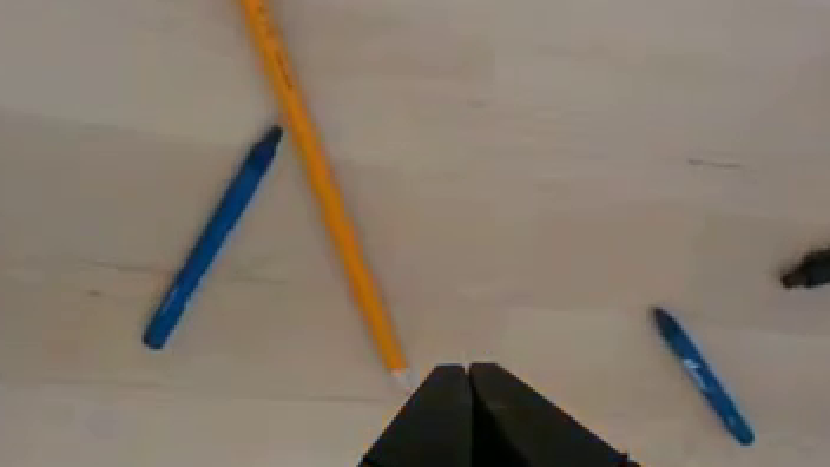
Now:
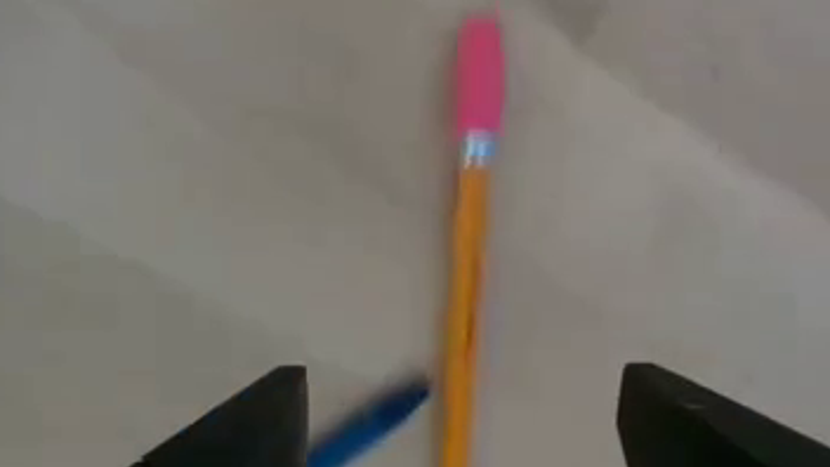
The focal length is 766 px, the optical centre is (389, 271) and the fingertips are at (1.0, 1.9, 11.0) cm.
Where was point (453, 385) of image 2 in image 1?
[295, 118]
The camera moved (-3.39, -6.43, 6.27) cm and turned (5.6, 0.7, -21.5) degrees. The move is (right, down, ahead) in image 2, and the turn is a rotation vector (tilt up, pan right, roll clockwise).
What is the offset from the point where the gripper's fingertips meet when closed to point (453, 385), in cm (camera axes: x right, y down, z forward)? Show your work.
Match in image 1: (295, 118)
Lens distortion: small
With the camera's turn undone = (295, 118) rotated by (-5.6, -0.7, 21.5) degrees = (335, 168)
Disparity in y = 168 - 385 = -217 px
Pixels from centre = 168 - 271 = -103 px
Depth = (focal length * move down - pixels from centre * move ahead) / disparity = (766 * (-6.43) - (-103) * 6.27) / (-217) = (-4925.38 - (-645.81)) / (-217) = -4279.57 / (-217) = 19.7 cm
Right of the camera = (x - centre x) * depth / focal length = (453 - 389) * 19.7 / 766 = 1.6 cm
Down from the camera = (y - centre y) * depth / focal length = (385 - 271) * 19.7 / 766 = 2.9 cm
Offset = (right, down, depth) - fingertips = (1.6, 2.9, 19.7) - (1.0, 1.9, 11.0) = (0.6, 1.0, 8.7) cm
Between the fingers? no
